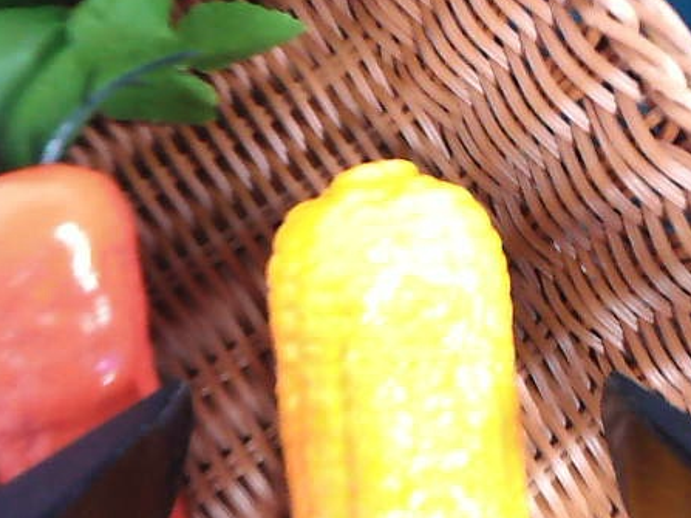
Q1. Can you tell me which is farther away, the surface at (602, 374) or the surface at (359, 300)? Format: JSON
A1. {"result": "surface at (602, 374)"}

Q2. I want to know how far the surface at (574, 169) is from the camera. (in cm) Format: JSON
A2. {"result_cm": 14.8}

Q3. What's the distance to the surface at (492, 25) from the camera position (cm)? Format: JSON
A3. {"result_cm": 14.7}

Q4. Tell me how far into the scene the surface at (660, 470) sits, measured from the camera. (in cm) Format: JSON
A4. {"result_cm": 9.7}

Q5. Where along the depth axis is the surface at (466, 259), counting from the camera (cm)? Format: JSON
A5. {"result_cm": 12.5}

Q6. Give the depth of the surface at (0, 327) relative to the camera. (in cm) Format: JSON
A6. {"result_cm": 13.4}

